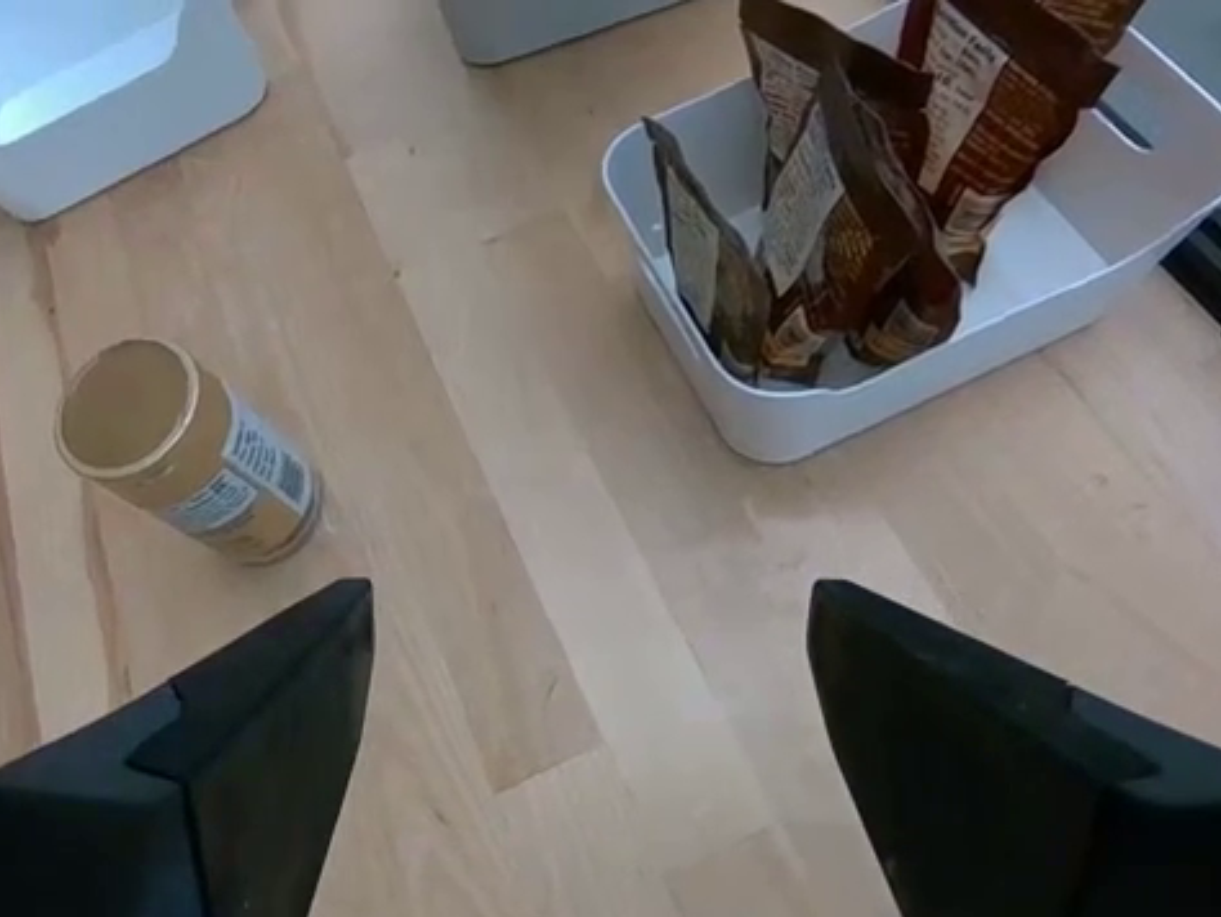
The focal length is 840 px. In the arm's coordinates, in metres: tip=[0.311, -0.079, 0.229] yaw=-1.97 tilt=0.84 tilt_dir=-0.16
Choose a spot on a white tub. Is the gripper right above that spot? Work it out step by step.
White tub: pixel (1129, 220)
Going straight down, the gripper lands at: (700, 775)
Error right in the picture ≈ 0.190 m
Error up in the picture ≈ 0.202 m
Picture right, in the arm's axes = (cos(yaw), sin(yaw)) = (cos(-1.97), sin(-1.97)) = (-0.389, -0.921)
Picture up, in the arm's axes = (-sin(yaw), cos(yaw)) = (0.921, -0.389)
Move = error right * picture right + error up * picture up = 0.190 * (-0.389, -0.921) + 0.202 * (0.921, -0.389) = (0.112, -0.254) m
Target = tip + move = (0.311, -0.079) + (0.112, -0.254) = (0.423, -0.333) m
Length of the move = sqrt(0.112^2 + (-0.254)^2) = 0.278 m
Lined up (within 0.02 m)? 0.278 >= 0.02, so no
